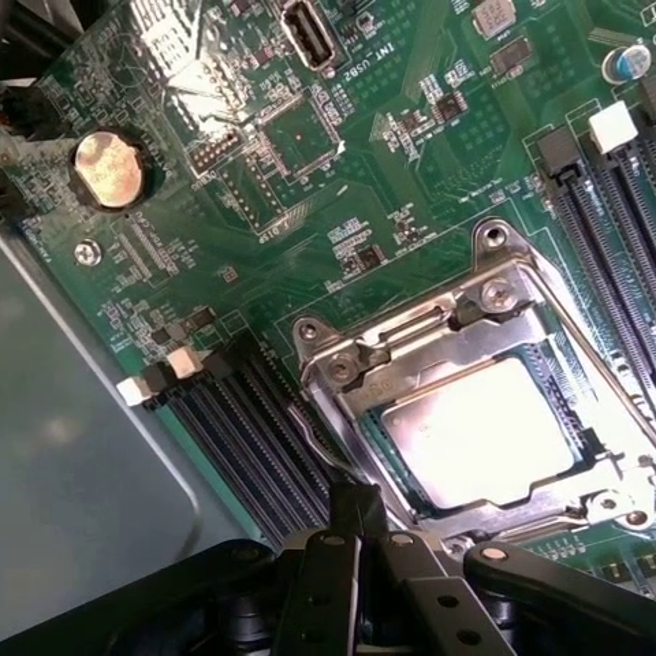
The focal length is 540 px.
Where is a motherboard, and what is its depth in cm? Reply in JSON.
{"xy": [220, 205], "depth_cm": 14.6}
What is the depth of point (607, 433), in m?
0.145
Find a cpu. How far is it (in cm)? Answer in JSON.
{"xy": [485, 435], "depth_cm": 14.8}
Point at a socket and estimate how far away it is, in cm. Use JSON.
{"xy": [479, 397], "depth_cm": 14.3}
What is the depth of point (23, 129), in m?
0.134
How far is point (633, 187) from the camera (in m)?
0.118
